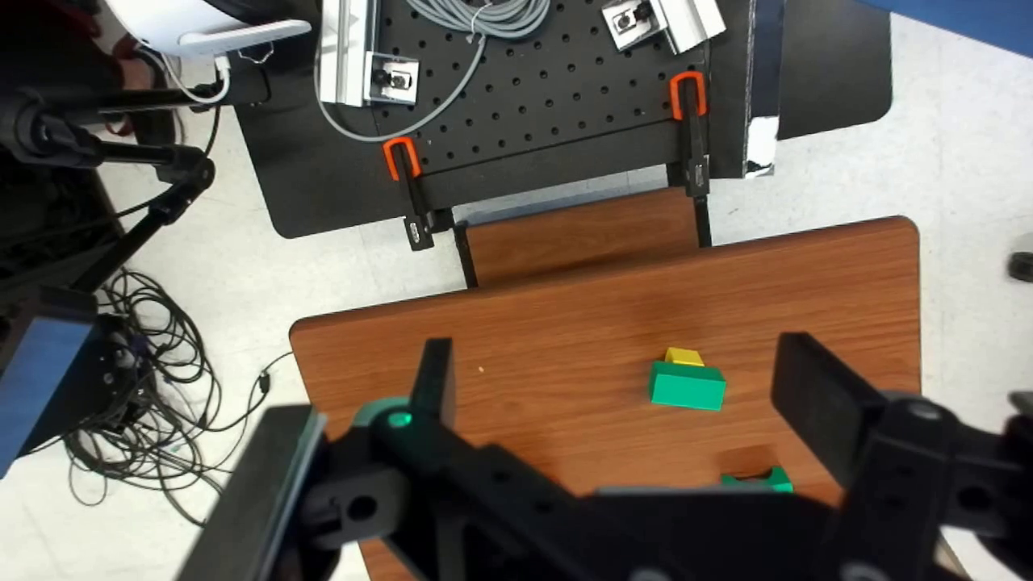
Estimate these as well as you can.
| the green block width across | 3.6 centimeters |
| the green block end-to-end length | 6.4 centimeters |
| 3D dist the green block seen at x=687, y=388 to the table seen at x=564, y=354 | 12.5 centimeters |
